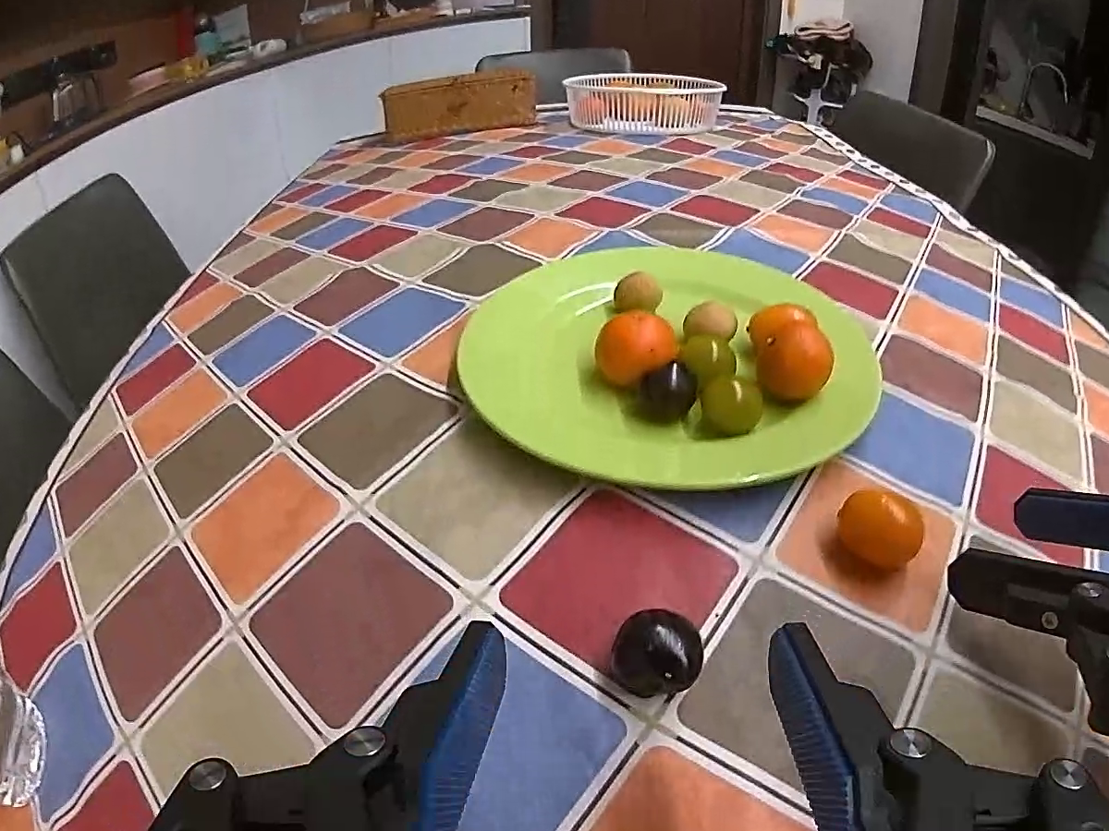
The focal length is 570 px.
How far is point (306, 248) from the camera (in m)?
0.437
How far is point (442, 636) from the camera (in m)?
0.187
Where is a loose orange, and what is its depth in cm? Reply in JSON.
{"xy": [880, 527], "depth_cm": 19.7}
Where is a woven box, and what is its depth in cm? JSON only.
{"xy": [459, 104], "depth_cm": 72.3}
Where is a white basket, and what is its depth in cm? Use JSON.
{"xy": [644, 100], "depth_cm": 69.7}
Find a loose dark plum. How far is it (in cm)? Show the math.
Pixel: (658, 654)
Edge pixels: (610, 646), (703, 662)
Size in pixels = √((703 − 610)² + (662 − 646)²) = 94 px
Physical size ≈ 2.9 cm
Depth = focal length × physical size ÷ size in pixels = 570 × 2.9 ÷ 94 = 17.6 cm
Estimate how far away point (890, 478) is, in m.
0.245
